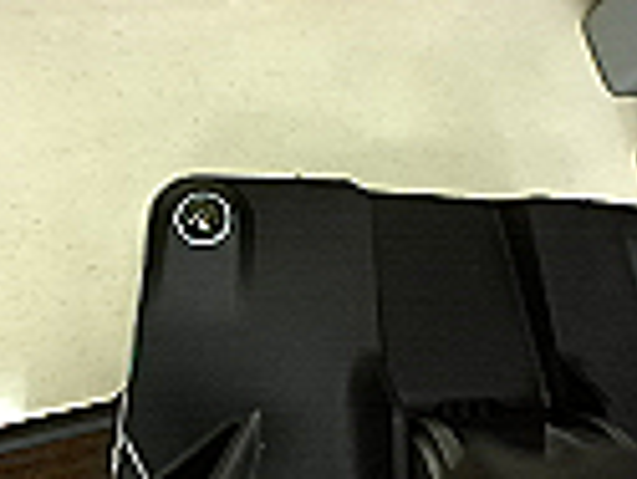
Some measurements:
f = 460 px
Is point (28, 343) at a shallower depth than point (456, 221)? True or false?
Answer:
False
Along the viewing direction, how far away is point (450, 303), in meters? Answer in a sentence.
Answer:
Its depth is about 0.506 m.
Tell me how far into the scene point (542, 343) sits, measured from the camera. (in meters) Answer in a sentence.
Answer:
Point (542, 343) sits about 0.490 m away.
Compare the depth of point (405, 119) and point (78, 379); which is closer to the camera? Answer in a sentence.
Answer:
It's point (78, 379).
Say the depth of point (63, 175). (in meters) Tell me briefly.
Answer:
Maybe 0.724 m.
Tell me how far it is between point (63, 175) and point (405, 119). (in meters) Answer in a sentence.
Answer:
That's roughly 0.592 m.
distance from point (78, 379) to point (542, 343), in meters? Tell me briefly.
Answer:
Roughly 0.604 m in a straight line.
